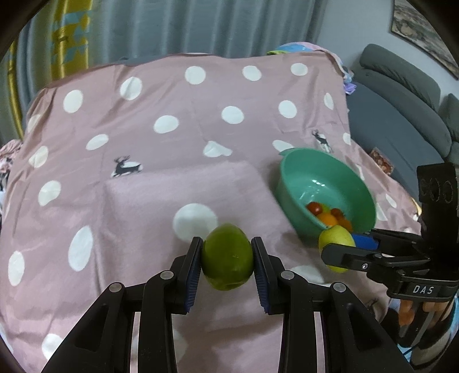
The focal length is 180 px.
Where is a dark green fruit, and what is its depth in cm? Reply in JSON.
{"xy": [227, 255], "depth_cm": 9.5}
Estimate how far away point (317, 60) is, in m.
0.473
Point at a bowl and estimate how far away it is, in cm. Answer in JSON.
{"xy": [298, 160], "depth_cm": 32.9}
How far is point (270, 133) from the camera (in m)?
0.492
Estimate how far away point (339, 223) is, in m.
0.240
